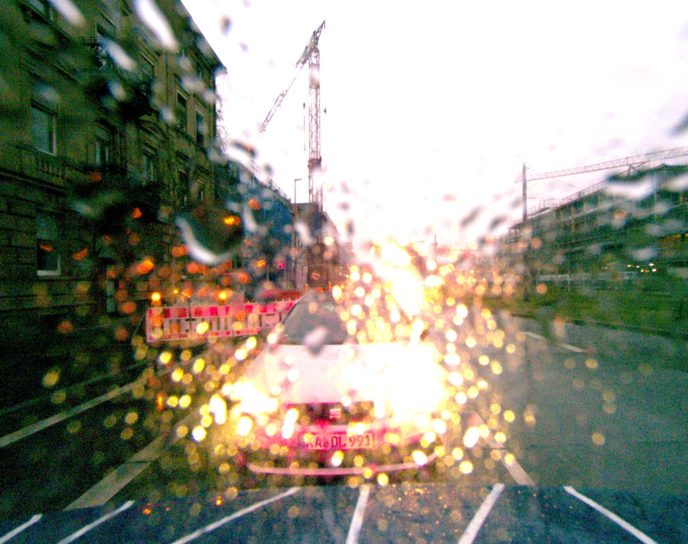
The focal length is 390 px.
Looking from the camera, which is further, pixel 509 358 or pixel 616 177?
pixel 616 177

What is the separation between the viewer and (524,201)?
26872mm

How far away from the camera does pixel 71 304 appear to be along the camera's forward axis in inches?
505

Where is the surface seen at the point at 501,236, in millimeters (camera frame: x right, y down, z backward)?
(13097, -2851, -31626)

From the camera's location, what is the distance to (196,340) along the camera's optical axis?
10.9 m

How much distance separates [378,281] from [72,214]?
12.1m

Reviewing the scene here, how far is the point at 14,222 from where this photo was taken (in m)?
11.0

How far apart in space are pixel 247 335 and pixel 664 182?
2976 inches

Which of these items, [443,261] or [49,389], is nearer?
[49,389]

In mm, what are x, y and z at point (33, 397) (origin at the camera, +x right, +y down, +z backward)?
(-4817, 1980, -6417)

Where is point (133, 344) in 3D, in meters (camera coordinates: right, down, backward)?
(-5.48, 1.94, -10.70)

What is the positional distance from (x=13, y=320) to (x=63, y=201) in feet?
12.9

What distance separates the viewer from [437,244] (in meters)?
66.4

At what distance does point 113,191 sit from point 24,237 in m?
3.02

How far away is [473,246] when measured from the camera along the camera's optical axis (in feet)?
138

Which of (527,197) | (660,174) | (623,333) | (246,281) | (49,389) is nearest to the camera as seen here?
(49,389)

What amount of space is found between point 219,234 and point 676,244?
71.3 m

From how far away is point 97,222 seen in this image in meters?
14.1

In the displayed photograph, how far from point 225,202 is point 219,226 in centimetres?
160

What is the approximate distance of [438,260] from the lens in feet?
219

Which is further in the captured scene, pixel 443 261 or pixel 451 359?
pixel 443 261

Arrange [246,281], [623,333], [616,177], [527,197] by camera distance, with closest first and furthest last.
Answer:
1. [623,333]
2. [246,281]
3. [527,197]
4. [616,177]

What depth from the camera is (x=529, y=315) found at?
15.0m
